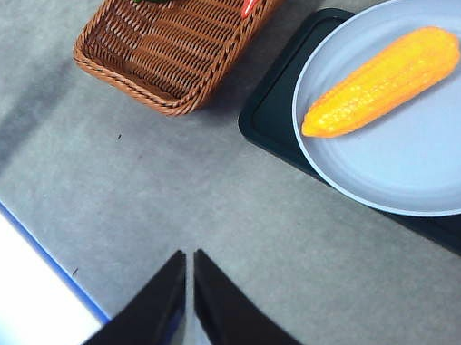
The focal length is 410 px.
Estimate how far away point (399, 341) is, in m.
0.299
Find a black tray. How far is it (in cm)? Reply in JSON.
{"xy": [266, 123], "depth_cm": 40.5}
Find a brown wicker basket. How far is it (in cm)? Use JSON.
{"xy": [165, 53], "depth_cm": 48.3}
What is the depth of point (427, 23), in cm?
36.4
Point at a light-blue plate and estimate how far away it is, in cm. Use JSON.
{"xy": [405, 164], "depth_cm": 33.6}
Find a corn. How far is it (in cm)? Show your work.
Location: (423, 56)
Endpoints: (365, 62), (394, 108)
Size in pixels = sqrt((394 - 365)^2 + (108 - 62)^2) = 54 px
Physical size ≈ 4.3 cm
Depth = focal length * physical size / size in pixels = 410 * 4.3 / 54 = 32.6 cm
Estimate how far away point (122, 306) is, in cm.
39.7
